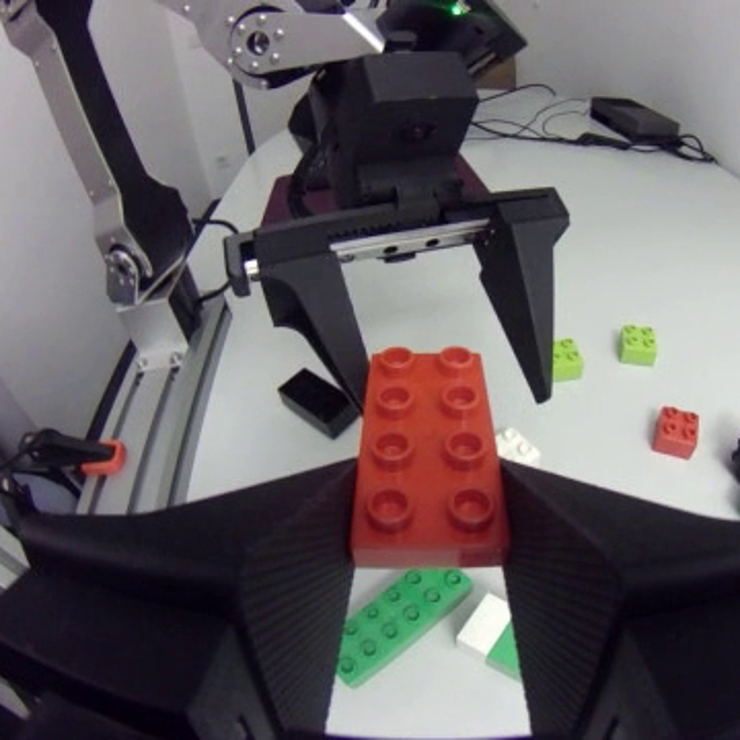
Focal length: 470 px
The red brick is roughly 3.1 centimetres across.
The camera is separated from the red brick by 10.3 centimetres.
